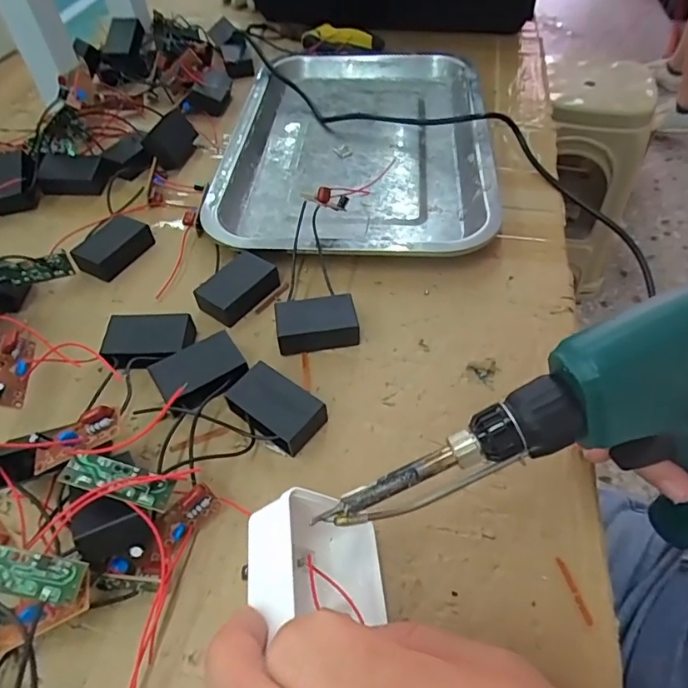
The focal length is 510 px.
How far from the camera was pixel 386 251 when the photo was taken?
33.0cm

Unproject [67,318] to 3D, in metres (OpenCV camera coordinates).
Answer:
(-0.179, -0.016, 0.328)

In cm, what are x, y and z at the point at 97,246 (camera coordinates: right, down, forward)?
(-17.2, -6.8, 35.3)

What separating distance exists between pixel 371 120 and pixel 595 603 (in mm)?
394

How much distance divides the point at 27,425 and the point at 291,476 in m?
0.15

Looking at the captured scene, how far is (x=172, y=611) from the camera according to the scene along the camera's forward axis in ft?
0.72

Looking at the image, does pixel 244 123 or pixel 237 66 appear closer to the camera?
pixel 244 123

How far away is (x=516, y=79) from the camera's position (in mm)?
526

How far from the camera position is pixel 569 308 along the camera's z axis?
1.042ft

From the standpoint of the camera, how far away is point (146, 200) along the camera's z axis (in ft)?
1.30

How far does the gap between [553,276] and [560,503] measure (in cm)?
15.8

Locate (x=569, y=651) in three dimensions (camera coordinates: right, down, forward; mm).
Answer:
(90, 123, 203)

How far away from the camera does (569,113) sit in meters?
1.12

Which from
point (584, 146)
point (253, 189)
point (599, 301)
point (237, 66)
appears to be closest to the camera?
point (253, 189)

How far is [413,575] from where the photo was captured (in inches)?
8.74

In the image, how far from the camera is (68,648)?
0.692 feet

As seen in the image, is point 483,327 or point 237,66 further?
point 237,66

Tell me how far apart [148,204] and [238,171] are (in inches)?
2.97

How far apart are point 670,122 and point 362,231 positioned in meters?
2.21

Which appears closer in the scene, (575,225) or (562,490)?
(562,490)

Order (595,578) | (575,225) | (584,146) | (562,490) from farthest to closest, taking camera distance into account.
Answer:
(575,225) → (584,146) → (562,490) → (595,578)

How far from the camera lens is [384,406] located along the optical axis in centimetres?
27.8

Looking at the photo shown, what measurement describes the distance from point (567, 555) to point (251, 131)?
0.40 meters
